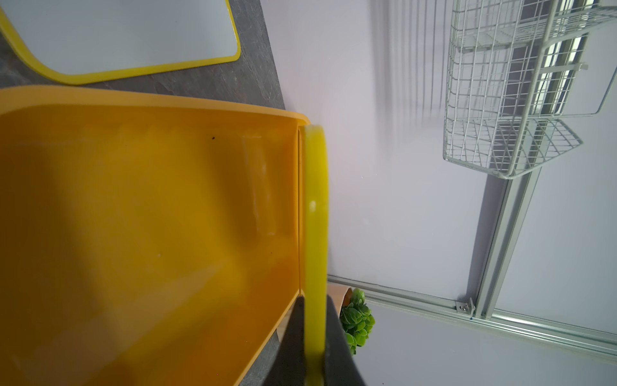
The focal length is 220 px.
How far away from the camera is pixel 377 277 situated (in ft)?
1.866

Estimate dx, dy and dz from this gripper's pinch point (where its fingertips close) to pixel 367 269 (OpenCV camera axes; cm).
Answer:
(15.1, 14.8, 47.3)

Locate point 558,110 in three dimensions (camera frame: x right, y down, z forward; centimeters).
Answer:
(33.4, -9.6, 28.9)

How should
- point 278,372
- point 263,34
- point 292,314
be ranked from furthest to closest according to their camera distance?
point 263,34, point 292,314, point 278,372

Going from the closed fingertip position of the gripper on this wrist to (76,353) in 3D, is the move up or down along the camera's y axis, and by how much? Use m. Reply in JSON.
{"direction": "down", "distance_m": 0.060}

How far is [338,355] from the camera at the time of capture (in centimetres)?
6.6

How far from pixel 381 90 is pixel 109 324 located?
0.419 meters

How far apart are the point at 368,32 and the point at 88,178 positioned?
14.47 inches

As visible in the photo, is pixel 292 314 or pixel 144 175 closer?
pixel 292 314

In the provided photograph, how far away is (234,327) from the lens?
0.809 feet

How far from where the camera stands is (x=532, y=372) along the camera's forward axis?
1.488 feet

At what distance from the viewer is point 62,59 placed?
0.148 m

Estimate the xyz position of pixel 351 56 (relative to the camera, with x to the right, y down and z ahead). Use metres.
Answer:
(0.067, -0.196, 0.347)

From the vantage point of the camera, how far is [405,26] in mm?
312

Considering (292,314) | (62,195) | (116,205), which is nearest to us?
(292,314)

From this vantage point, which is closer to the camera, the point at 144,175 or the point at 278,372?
the point at 278,372

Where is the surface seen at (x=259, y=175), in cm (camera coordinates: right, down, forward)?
(-7.2, -1.6, 30.8)

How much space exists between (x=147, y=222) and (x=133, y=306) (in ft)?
0.220

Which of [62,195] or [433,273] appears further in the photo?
[433,273]

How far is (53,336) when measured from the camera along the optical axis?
14.4 centimetres

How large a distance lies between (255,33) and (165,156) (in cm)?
24.4

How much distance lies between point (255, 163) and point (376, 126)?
227 millimetres

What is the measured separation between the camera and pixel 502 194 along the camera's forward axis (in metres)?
0.373

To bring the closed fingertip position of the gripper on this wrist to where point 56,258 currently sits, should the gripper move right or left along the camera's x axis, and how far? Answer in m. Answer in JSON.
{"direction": "left", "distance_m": 0.170}

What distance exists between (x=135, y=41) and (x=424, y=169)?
1.408 ft

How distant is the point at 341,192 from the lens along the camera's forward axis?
0.481 metres

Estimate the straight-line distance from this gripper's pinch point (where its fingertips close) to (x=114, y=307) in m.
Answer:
0.181
